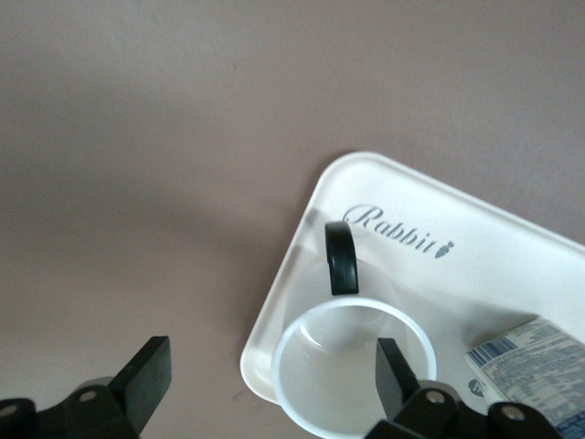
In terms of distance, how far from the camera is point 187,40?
0.822ft

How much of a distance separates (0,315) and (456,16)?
43.3cm

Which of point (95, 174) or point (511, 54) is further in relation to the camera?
point (95, 174)

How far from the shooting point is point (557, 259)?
0.272 m

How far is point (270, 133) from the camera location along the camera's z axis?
0.262 meters

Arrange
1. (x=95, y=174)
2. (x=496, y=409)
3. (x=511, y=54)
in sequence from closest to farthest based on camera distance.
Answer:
(x=496, y=409) < (x=511, y=54) < (x=95, y=174)

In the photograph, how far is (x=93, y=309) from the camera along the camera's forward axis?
0.986 feet

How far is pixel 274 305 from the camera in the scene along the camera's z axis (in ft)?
0.941

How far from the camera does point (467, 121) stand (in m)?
0.255

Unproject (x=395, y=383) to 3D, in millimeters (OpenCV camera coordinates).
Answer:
(34, 54, 120)

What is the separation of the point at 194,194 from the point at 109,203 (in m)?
0.070

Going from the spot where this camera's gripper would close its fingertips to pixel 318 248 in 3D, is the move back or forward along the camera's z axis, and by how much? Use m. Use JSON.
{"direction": "forward", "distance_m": 0.112}

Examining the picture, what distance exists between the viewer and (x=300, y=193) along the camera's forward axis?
271 millimetres

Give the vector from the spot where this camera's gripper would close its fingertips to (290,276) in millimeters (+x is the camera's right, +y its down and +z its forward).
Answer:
(6, -20, 117)

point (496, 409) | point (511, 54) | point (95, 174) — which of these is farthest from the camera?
point (95, 174)

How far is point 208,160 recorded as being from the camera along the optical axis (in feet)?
0.881

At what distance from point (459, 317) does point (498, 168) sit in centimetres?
12.1

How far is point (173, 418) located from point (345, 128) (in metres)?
0.296

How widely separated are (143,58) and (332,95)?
0.139 metres

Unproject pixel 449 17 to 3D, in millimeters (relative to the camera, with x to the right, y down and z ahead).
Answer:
(105, -141, 240)

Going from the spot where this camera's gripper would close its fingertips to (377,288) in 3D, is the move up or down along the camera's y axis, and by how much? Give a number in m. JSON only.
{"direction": "up", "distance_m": 0.020}

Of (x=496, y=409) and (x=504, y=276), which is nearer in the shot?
(x=496, y=409)

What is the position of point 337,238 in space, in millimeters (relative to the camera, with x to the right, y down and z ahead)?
(25, 9, 209)

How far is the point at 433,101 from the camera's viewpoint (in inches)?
9.95

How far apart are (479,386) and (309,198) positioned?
0.710 feet

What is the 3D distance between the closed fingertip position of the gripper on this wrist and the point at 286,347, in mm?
59

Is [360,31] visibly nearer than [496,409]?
No
